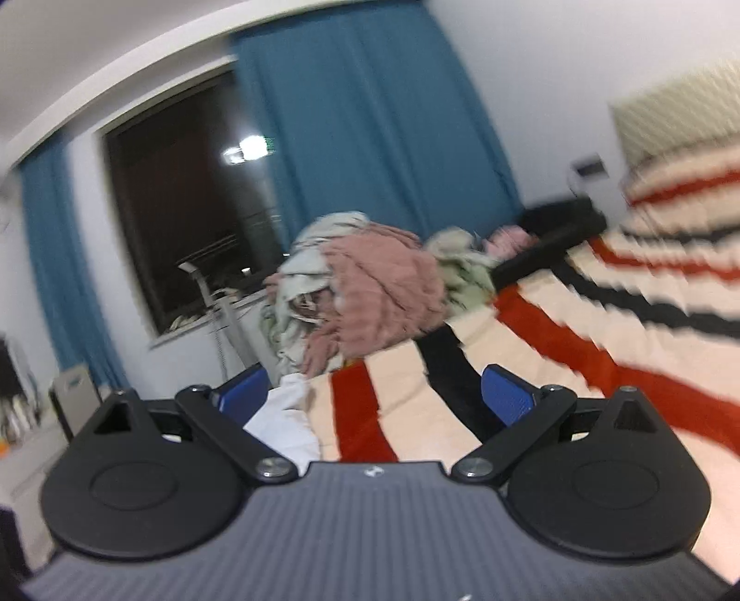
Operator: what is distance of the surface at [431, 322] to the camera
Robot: approx. 1.33 meters
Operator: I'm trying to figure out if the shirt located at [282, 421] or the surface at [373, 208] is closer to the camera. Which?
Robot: the shirt located at [282, 421]
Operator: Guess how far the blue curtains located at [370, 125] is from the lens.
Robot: approx. 1.84 meters
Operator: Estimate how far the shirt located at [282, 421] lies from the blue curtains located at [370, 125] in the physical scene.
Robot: approx. 1.73 meters
